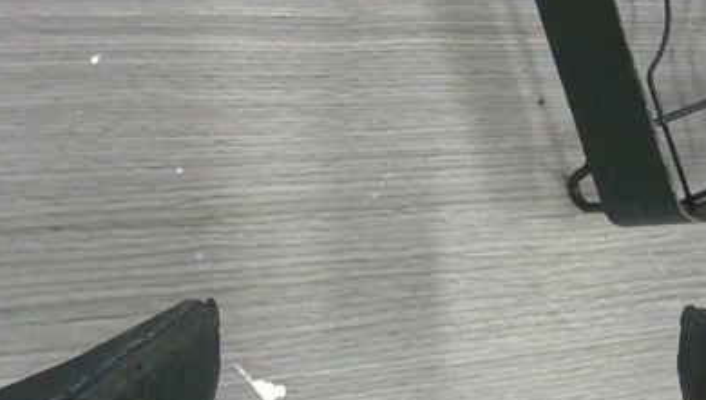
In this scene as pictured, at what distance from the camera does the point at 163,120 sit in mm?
279

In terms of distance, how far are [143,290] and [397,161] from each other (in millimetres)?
98

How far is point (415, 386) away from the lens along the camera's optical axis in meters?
0.287

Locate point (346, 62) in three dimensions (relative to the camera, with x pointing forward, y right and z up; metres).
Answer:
(0.288, -0.001, 0.050)

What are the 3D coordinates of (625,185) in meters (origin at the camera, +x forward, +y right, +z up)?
(0.252, 0.091, 0.005)

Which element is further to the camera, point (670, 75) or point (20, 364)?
point (670, 75)

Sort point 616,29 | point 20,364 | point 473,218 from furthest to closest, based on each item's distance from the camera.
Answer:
point 473,218
point 20,364
point 616,29

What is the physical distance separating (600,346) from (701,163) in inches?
3.42

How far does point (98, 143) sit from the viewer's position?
0.275 m

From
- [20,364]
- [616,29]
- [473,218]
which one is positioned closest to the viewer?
[616,29]

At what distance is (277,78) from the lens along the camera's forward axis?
28.4cm

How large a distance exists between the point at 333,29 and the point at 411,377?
13.0 centimetres

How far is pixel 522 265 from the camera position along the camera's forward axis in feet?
0.967

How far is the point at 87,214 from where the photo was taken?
274 mm

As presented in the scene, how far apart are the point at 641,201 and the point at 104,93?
0.182m

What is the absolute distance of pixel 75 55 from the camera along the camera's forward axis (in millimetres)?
275

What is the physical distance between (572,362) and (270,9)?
0.570 feet

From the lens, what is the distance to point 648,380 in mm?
301

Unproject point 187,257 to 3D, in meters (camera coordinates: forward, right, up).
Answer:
(0.278, -0.055, -0.020)

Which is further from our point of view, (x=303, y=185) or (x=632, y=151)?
(x=303, y=185)

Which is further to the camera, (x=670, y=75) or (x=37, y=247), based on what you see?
(x=670, y=75)

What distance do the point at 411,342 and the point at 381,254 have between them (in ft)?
0.114

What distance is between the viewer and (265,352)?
0.280m
